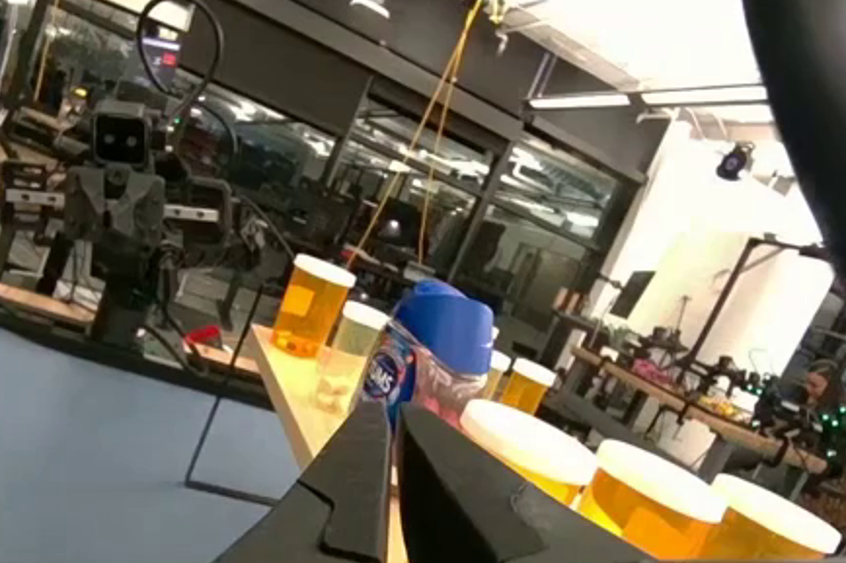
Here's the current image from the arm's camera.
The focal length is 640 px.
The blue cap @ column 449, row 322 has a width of 2in.
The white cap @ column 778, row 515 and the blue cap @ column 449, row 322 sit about 6in from each other.
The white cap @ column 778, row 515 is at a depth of 10in.
